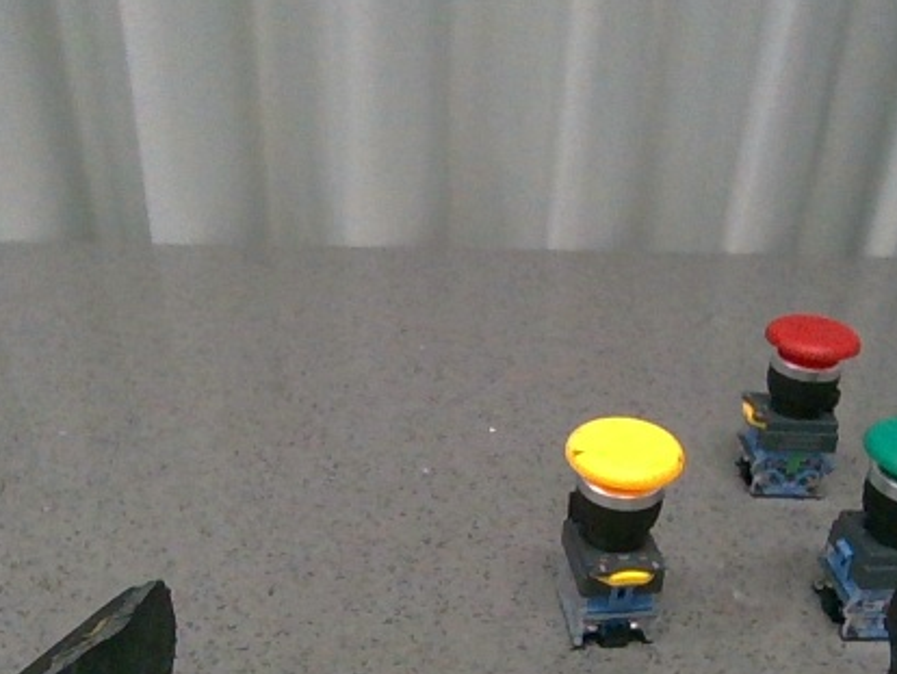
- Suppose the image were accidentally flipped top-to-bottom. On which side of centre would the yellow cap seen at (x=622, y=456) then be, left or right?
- Right
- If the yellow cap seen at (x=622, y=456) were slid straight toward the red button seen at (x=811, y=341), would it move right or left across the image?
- Right
